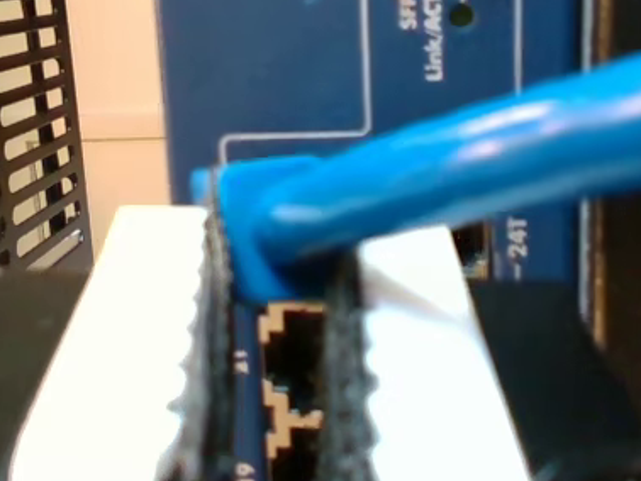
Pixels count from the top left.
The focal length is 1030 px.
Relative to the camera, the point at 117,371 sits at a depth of 8 centimeters.
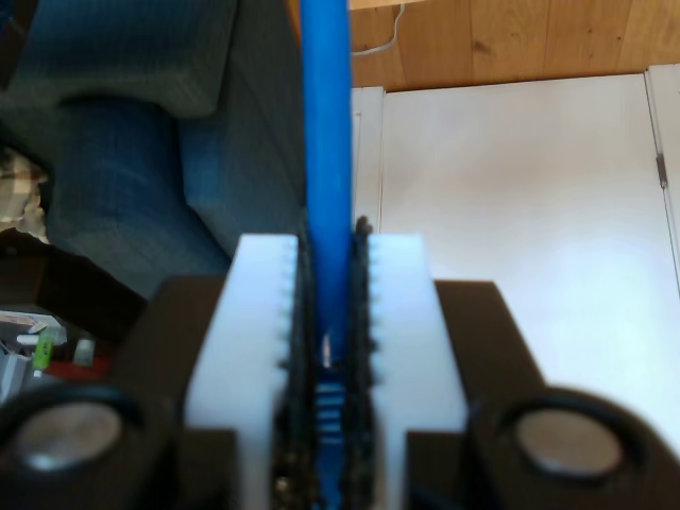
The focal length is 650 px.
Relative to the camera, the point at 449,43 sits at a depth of 174 centimeters.
